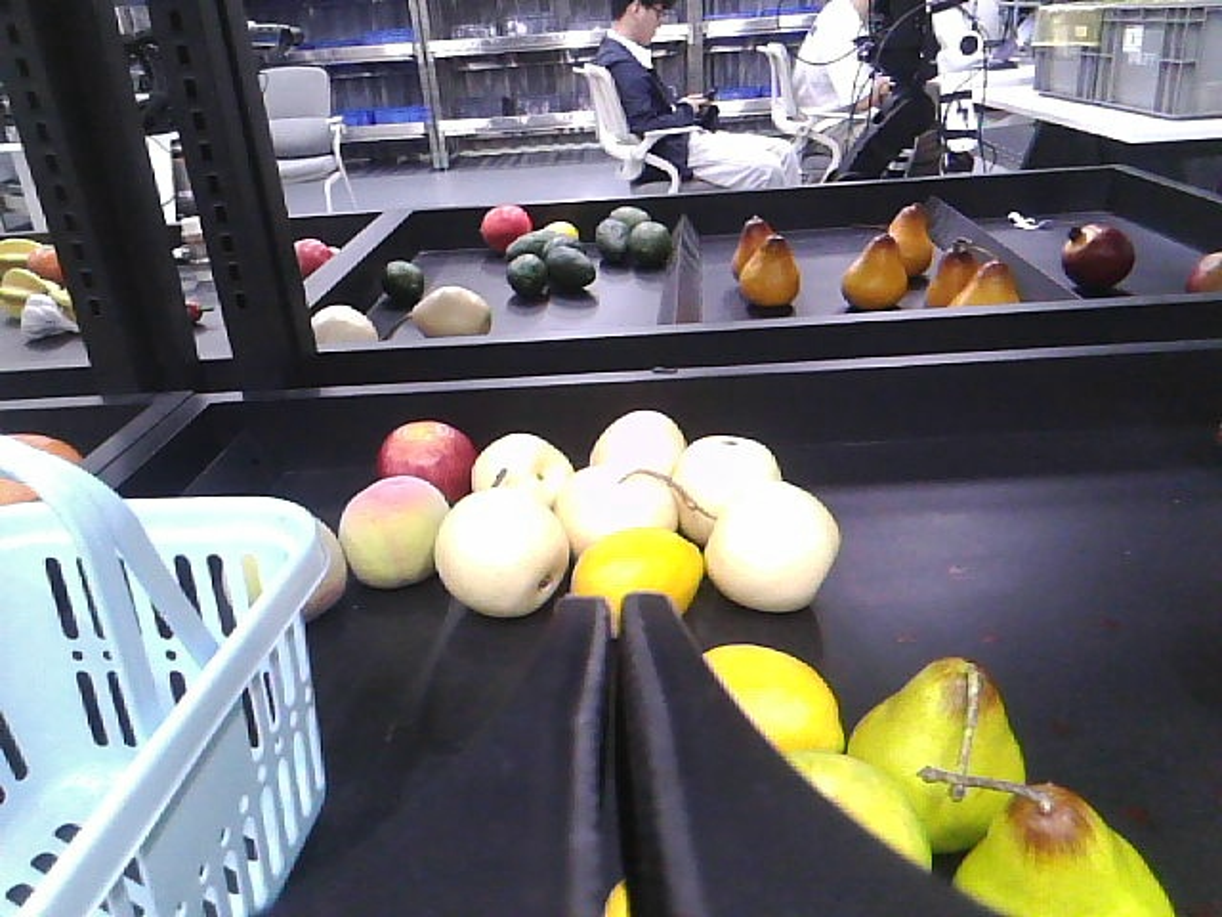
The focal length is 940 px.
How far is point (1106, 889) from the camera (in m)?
0.327
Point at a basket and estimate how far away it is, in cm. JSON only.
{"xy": [163, 755], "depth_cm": 29.6}
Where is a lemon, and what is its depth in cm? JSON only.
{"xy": [625, 562], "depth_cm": 56.5}
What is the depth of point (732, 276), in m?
1.318
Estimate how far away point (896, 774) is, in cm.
40.4
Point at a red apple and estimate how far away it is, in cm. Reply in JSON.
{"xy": [1096, 256], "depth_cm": 110.7}
